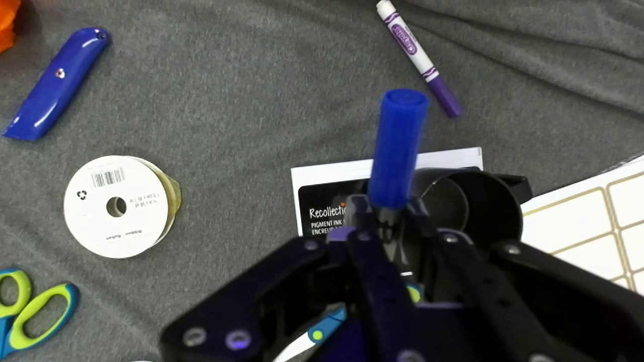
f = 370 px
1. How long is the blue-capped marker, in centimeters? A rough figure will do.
5
